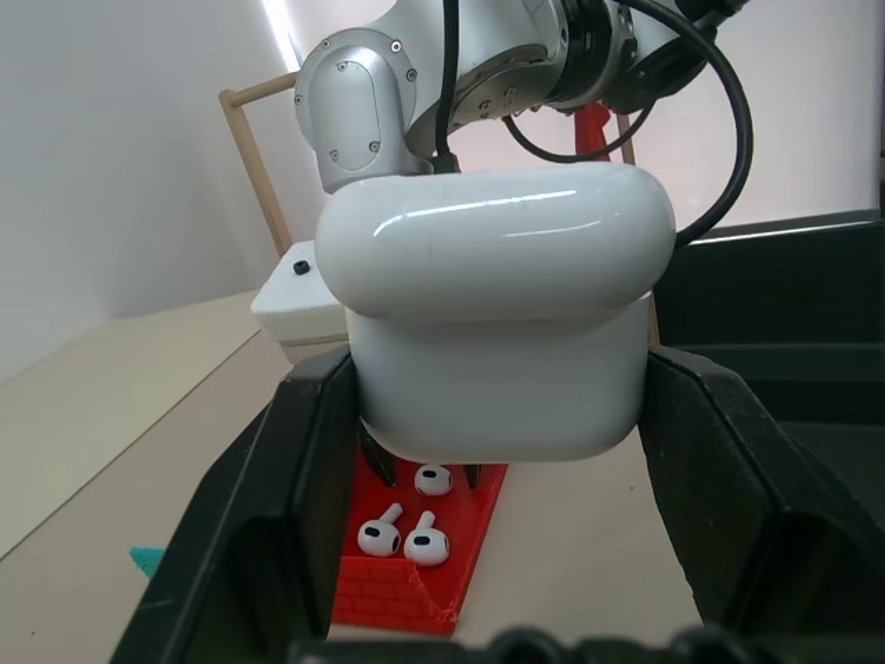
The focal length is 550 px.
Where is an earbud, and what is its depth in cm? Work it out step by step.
Pixel: (379, 536)
Endpoints: (360, 529), (397, 531)
Size in pixels = sqrt((397 - 360)^2 + (531 - 529)^2) = 37 px
True size ≈ 1.6 cm
Distance = focal length * true size / size in pixels = 550 * 1.6 / 37 = 23.8 cm
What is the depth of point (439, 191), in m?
0.08
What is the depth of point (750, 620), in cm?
6.6
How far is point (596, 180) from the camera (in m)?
0.07
